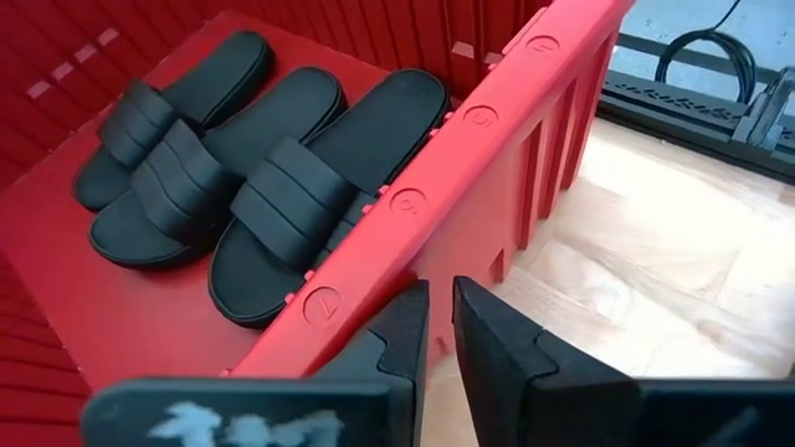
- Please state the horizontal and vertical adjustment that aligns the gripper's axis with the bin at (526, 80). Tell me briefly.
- 0.03 m right and 0.05 m up should do it.
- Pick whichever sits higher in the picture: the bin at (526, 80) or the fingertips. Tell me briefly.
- The bin at (526, 80) is higher in the picture.
